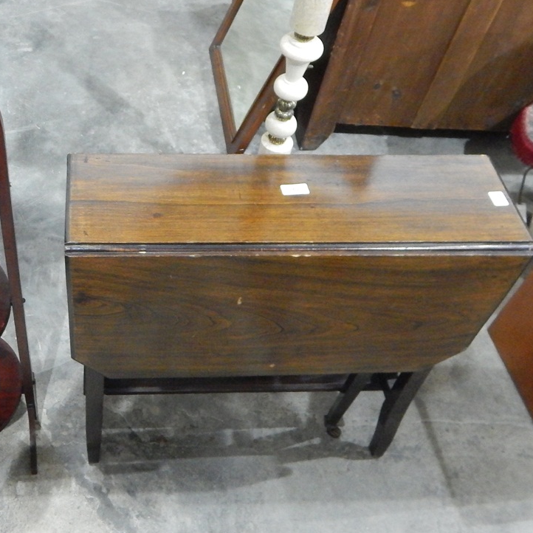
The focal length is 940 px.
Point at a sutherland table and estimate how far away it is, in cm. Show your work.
Position in the image: (281, 272)
Endpoints: (69, 286), (526, 261)
Size in pixels = sqrt((526 - 69)^2 + (286 - 261)^2) = 458 px
Actual size: about 63.8 cm
Distance = focal length * actual size / size in pixels = 940 * 63.8 / 458 = 130.9 cm
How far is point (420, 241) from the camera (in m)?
1.261
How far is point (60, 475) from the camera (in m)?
1.619
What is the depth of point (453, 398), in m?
1.757
